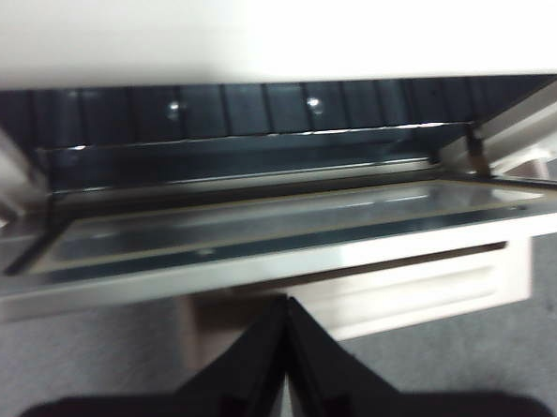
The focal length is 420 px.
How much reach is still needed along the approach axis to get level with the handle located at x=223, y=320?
4.0 centimeters
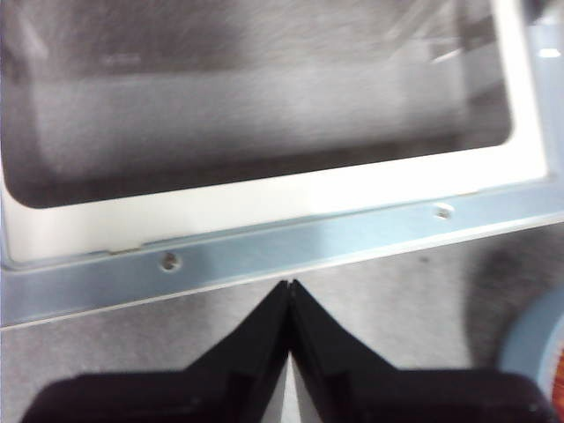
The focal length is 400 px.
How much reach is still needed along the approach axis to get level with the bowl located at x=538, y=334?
5.7 centimeters
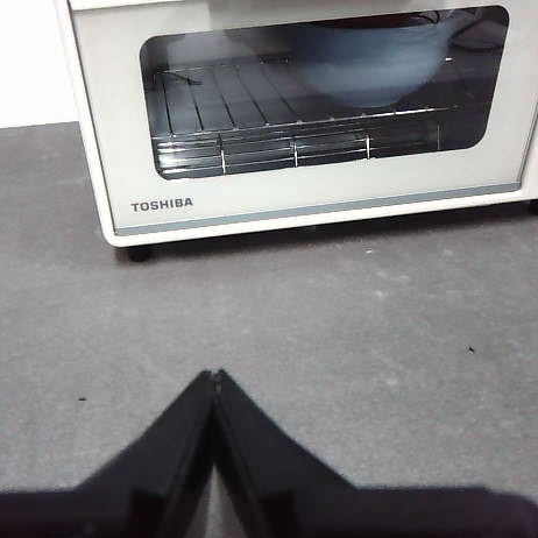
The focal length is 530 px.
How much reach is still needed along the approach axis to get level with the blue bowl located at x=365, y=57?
24.0 centimeters
